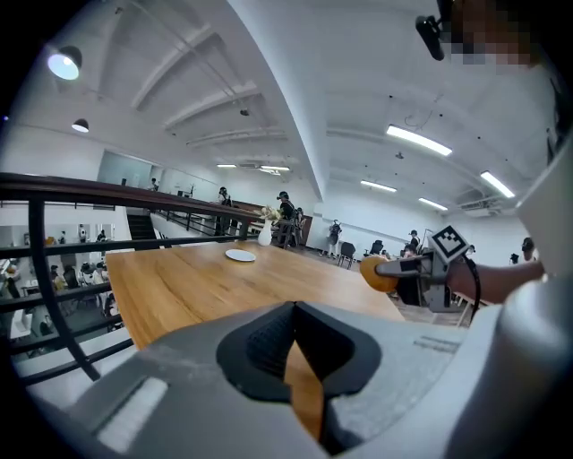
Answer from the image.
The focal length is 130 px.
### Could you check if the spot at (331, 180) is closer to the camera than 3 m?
Nope.

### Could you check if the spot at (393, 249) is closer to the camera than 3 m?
Nope.

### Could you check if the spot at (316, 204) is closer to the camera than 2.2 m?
Nope.

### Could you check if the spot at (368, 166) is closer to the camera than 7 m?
Yep.

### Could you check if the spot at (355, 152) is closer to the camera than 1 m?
Nope.

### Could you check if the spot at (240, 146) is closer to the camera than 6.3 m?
Yep.

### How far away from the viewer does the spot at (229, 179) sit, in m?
Approx. 6.0 m.

